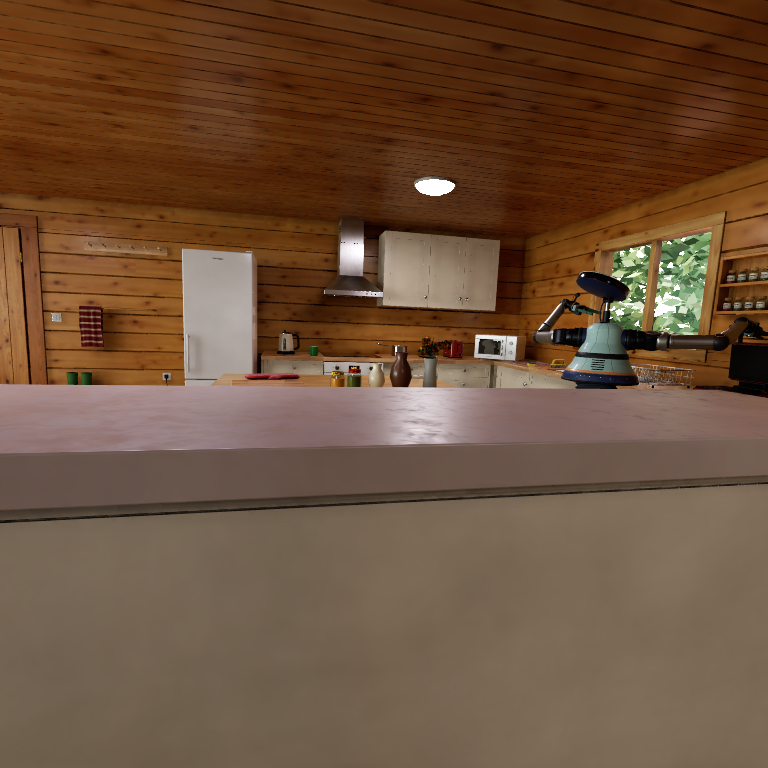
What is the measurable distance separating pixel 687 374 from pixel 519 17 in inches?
103.34

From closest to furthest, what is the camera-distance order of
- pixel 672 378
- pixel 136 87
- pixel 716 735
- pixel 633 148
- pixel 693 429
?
pixel 693 429 → pixel 716 735 → pixel 136 87 → pixel 633 148 → pixel 672 378

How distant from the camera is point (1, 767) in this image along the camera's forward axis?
0.47m

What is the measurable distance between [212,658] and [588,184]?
367.7 cm

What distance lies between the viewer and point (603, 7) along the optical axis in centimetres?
146.7

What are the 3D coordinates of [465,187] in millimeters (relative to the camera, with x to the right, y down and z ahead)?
(634, -1529, 3419)

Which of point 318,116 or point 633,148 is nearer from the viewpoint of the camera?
point 318,116

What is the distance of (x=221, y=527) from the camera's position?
1.594 feet

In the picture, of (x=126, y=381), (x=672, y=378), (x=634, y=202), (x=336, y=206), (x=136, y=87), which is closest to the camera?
(x=136, y=87)

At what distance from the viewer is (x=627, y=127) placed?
2315 mm

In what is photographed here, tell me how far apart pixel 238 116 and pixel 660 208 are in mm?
3076

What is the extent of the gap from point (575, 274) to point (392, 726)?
177.50 inches

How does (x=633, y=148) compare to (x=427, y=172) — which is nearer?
(x=633, y=148)

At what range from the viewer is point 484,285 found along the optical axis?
4.89 meters

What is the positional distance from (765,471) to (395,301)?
421.5 cm

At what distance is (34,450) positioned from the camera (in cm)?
42.6

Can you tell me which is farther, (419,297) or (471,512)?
(419,297)

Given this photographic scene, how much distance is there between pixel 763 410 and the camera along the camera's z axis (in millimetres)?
836

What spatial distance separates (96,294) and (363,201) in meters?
2.82

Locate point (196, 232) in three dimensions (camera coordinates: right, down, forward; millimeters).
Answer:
(-1915, -1548, 4489)

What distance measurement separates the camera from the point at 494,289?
4911mm

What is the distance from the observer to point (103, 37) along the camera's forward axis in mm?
1733

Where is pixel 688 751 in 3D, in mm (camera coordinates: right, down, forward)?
(480, 579, 692)
